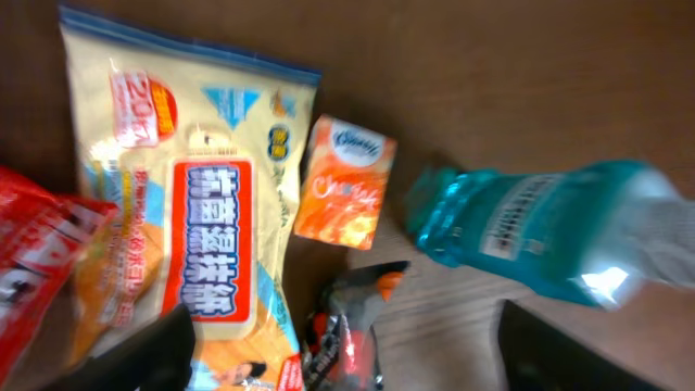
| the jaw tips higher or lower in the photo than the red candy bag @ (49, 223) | lower |
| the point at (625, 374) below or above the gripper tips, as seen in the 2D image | below |
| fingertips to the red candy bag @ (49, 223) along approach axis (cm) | 7.4 |
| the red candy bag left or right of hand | left |
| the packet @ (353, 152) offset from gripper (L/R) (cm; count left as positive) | -0.4 |
